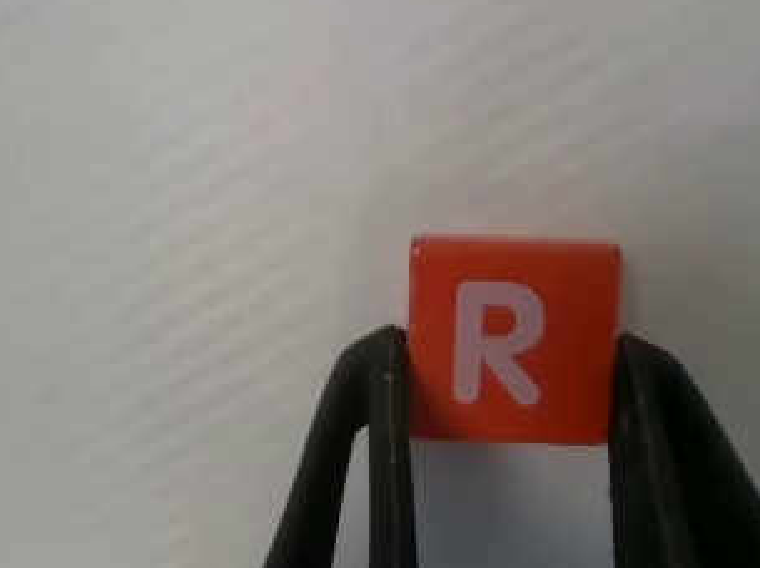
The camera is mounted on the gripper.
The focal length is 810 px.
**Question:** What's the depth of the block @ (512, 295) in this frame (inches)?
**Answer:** 4.5 inches.

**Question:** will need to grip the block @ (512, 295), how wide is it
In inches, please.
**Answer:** 1.1 inches.

